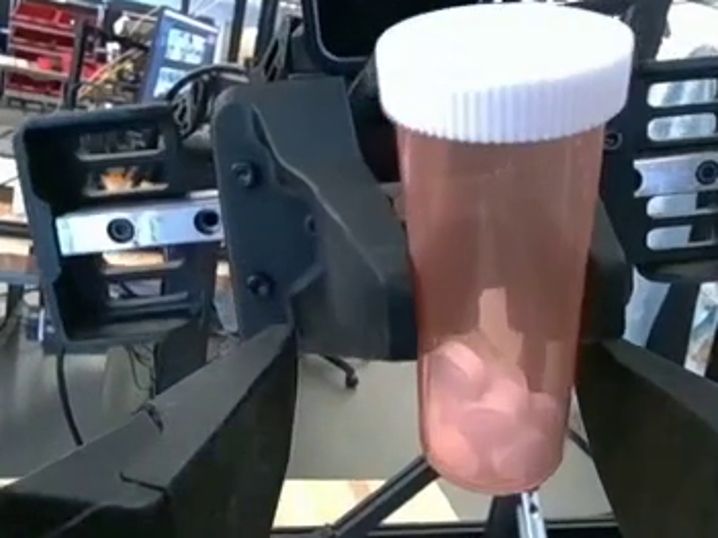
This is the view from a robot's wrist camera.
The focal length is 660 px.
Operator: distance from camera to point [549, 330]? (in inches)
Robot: 3.6 inches from the camera.
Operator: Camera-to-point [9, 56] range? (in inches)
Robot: Maybe 193.5 inches.
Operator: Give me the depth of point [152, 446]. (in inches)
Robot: Approximately 2.6 inches.
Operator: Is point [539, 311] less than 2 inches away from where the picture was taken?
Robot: Nope.
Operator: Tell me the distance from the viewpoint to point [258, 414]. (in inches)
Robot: About 3.2 inches.
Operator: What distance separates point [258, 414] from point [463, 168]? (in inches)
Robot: Roughly 1.5 inches.
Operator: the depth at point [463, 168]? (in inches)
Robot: Maybe 3.1 inches.
